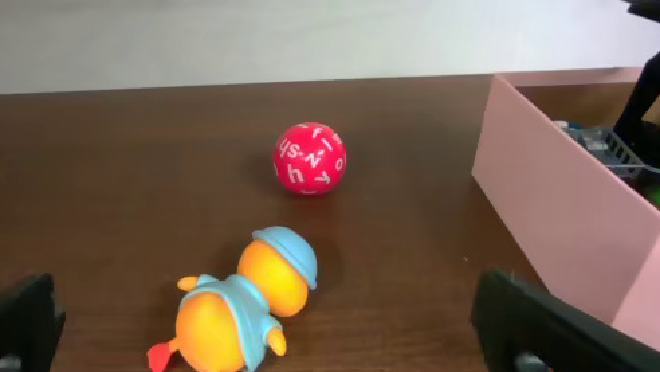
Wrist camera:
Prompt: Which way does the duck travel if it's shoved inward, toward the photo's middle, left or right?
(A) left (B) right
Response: B

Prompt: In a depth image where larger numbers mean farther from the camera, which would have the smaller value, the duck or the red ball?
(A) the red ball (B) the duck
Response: B

